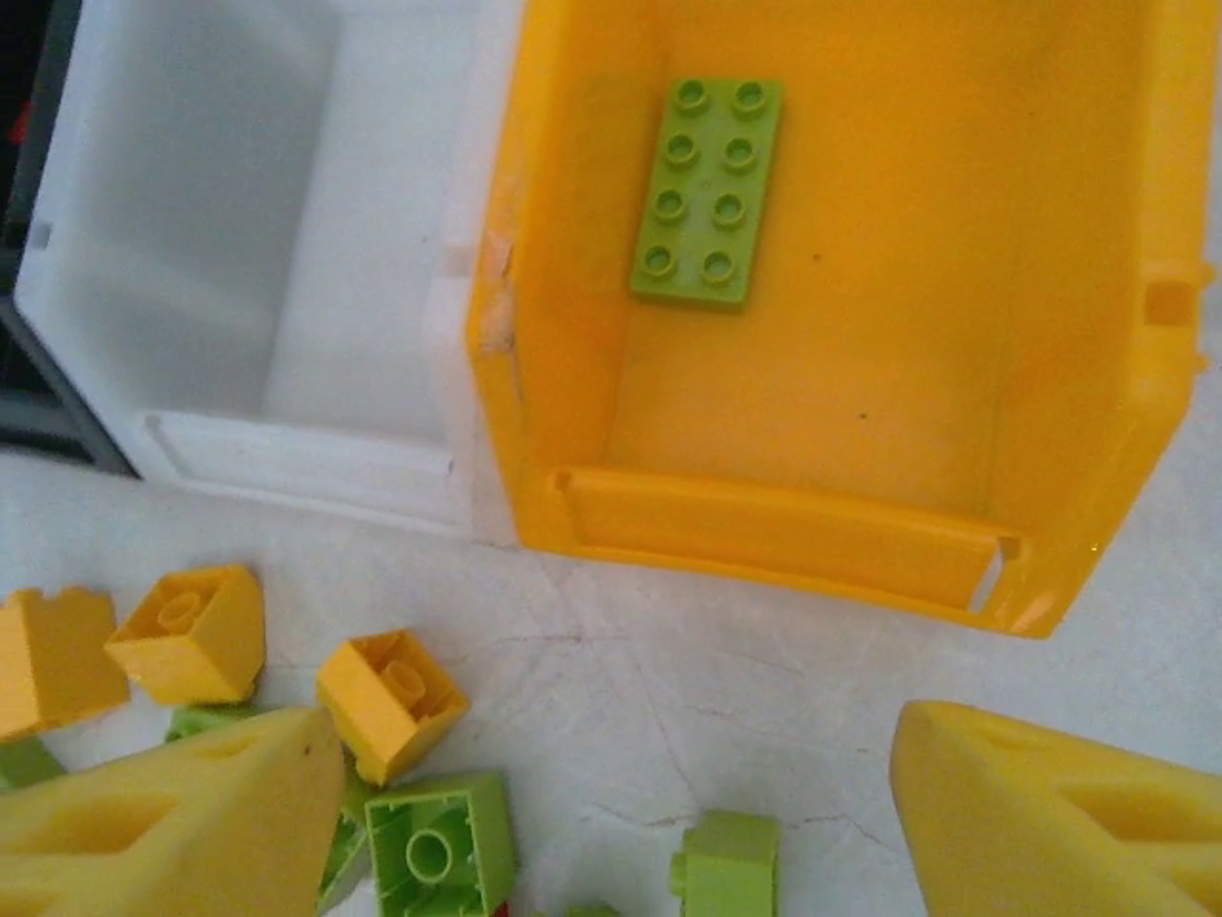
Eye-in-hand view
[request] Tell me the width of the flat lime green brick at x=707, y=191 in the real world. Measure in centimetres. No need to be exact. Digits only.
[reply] 3
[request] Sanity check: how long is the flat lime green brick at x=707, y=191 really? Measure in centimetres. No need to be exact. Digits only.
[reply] 6
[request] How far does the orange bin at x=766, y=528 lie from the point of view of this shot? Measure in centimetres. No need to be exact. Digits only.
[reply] 16
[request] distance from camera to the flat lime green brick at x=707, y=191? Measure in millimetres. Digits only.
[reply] 203
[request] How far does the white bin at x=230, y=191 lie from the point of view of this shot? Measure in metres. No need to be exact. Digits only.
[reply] 0.22
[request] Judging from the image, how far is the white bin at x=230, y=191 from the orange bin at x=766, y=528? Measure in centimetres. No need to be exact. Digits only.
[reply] 18
